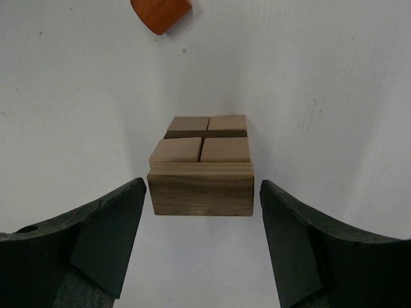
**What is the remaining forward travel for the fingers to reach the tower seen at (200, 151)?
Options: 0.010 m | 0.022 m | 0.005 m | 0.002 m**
0.022 m

